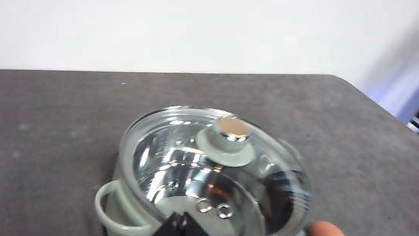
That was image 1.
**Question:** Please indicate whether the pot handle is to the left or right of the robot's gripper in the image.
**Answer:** left

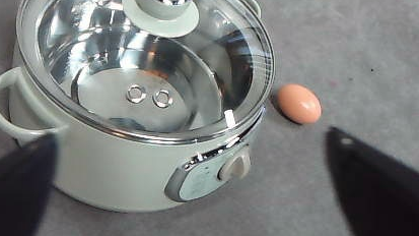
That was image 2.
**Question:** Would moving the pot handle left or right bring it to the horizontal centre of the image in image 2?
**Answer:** right

